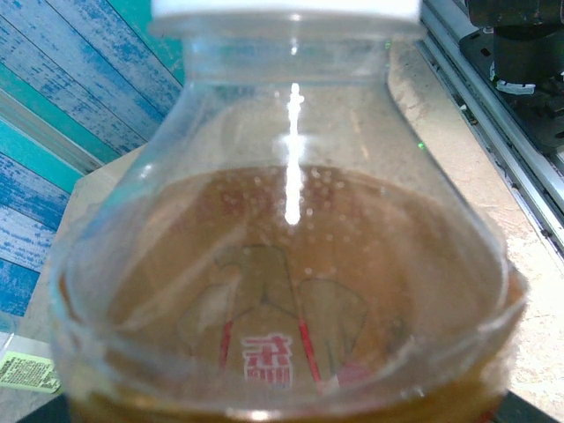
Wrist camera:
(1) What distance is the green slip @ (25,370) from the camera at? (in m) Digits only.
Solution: 0.337
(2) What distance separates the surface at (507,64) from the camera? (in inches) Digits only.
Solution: 12.7
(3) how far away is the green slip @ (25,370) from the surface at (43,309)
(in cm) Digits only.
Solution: 24.5
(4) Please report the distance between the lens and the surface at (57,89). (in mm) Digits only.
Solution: 653
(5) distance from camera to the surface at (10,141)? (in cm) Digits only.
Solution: 66.2
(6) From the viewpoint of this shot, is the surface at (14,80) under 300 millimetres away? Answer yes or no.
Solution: no
